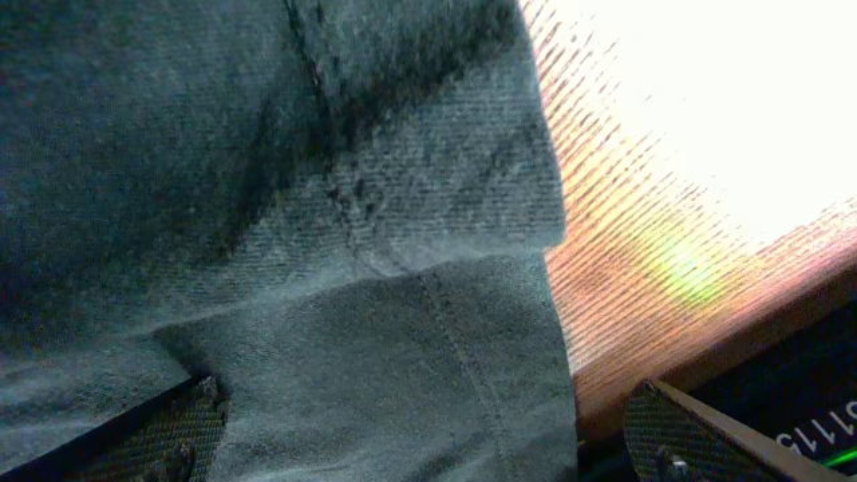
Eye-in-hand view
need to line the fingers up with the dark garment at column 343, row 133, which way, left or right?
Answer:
left
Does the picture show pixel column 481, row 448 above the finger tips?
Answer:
no
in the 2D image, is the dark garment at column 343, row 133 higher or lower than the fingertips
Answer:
higher
